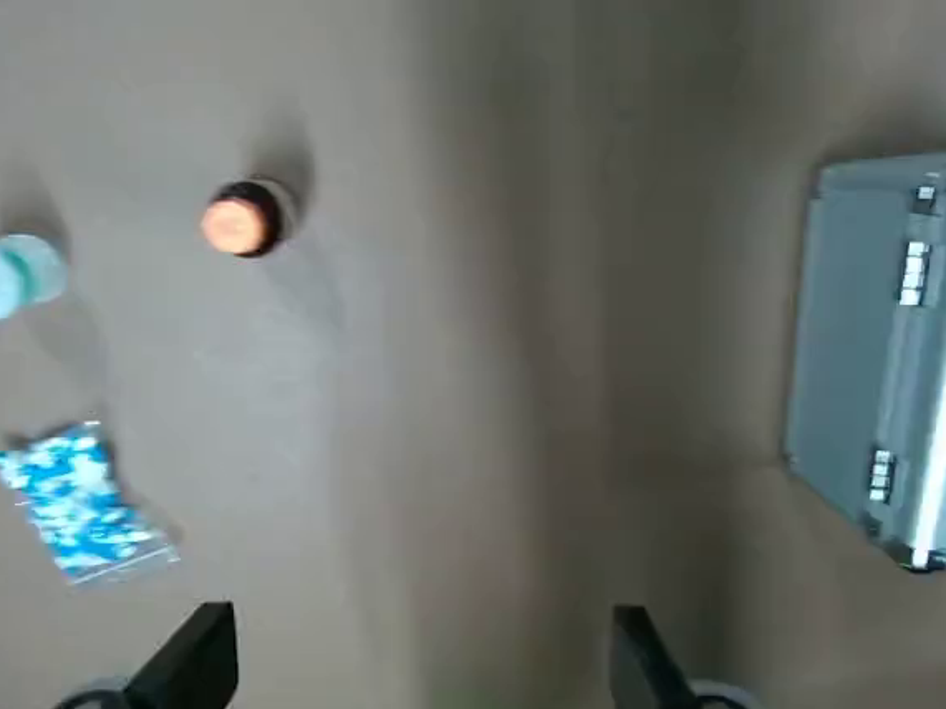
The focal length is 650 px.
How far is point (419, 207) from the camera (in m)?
0.448
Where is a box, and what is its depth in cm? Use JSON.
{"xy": [897, 380], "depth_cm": 39.1}
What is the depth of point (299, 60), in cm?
40.8
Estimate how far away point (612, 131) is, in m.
0.439
